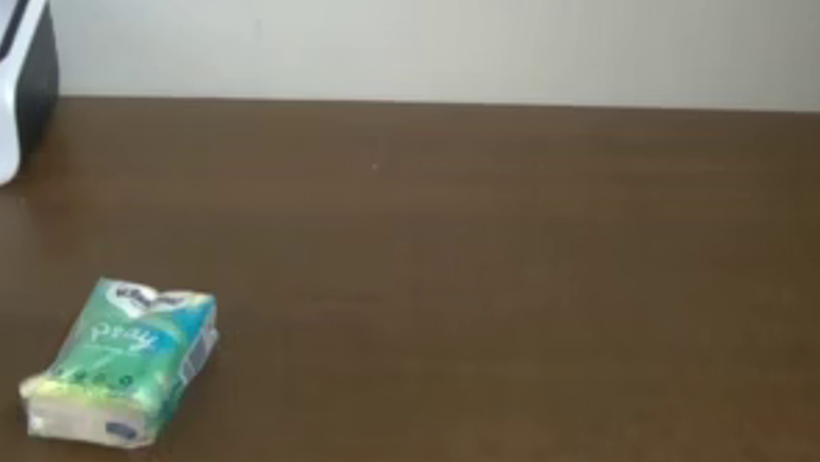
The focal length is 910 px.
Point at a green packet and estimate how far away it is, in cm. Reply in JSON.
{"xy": [107, 391], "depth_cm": 32.3}
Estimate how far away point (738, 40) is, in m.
0.614
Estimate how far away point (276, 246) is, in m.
0.469
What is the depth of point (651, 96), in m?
0.636
